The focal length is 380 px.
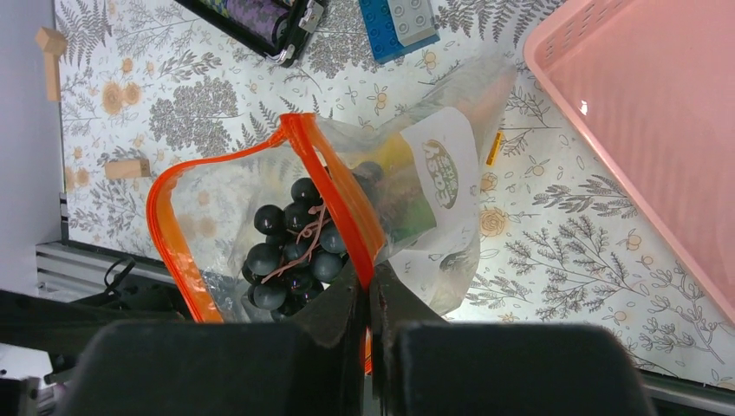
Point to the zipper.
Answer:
(333, 186)

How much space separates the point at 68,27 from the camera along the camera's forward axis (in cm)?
55.1

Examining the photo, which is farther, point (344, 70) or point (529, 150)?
point (344, 70)

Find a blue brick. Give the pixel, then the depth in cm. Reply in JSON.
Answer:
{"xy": [394, 26], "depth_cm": 35.3}

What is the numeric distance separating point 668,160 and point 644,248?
0.075 meters

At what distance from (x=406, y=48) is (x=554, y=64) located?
0.132 meters

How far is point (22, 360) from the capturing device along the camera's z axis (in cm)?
21.3

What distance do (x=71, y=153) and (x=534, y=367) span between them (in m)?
0.742

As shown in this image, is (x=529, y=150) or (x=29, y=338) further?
(x=529, y=150)

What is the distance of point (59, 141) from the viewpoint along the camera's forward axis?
625 millimetres

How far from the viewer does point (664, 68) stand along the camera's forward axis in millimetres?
297

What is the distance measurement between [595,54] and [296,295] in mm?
310

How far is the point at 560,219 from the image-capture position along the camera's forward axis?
13.38 inches

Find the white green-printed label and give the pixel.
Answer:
(441, 169)

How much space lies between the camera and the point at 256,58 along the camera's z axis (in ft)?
1.434

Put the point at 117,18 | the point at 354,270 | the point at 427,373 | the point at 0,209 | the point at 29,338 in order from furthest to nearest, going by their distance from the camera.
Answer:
the point at 0,209
the point at 117,18
the point at 29,338
the point at 354,270
the point at 427,373

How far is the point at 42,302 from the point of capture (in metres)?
0.209

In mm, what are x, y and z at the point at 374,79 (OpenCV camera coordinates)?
(3, -138, 388)

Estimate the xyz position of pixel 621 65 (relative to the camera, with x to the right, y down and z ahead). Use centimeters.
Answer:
(20.7, -12.2, 30.8)

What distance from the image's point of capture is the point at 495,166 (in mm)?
355
